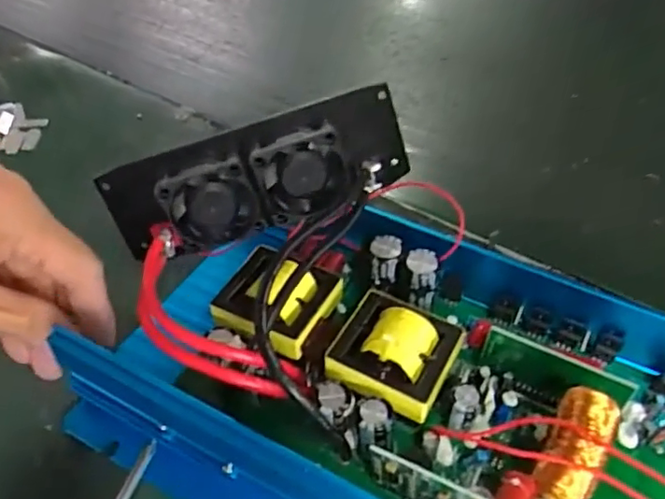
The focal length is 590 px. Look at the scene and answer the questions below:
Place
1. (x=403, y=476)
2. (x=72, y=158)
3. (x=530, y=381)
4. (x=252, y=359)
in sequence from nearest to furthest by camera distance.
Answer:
(x=403, y=476) → (x=252, y=359) → (x=530, y=381) → (x=72, y=158)

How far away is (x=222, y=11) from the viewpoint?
615 mm

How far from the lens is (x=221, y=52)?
1.807ft

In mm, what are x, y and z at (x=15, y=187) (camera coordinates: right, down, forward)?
(-122, -24, 226)

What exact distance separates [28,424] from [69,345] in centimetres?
6.1

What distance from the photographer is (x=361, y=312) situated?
26.1 centimetres

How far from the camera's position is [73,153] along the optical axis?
42.8cm

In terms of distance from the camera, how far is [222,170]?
25.4 centimetres

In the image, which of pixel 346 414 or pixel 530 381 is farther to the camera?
pixel 530 381

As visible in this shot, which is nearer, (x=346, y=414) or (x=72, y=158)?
(x=346, y=414)

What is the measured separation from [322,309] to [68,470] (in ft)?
0.435

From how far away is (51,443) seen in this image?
0.268m

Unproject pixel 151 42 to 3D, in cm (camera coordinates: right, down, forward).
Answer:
(-17.5, -20.0, 56.9)

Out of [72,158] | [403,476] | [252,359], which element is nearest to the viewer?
[403,476]

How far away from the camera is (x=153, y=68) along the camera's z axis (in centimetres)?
52.7

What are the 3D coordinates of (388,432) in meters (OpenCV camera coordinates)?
(0.021, 0.070, 0.227)

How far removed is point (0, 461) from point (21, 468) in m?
0.011

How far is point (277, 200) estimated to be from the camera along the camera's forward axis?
26.8 centimetres

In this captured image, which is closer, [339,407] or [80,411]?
[339,407]

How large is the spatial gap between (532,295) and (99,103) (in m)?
0.370

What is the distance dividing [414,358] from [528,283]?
0.253 feet

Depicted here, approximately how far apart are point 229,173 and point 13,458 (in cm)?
16.1

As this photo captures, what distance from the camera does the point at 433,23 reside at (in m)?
0.569
